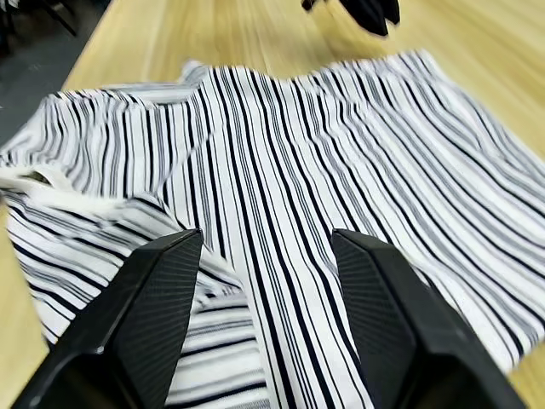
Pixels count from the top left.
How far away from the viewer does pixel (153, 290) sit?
About 6.5 centimetres.
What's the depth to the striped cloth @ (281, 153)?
About 22.0 centimetres.
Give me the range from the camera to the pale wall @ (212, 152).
Not in frame.
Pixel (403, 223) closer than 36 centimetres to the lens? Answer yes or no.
Yes.
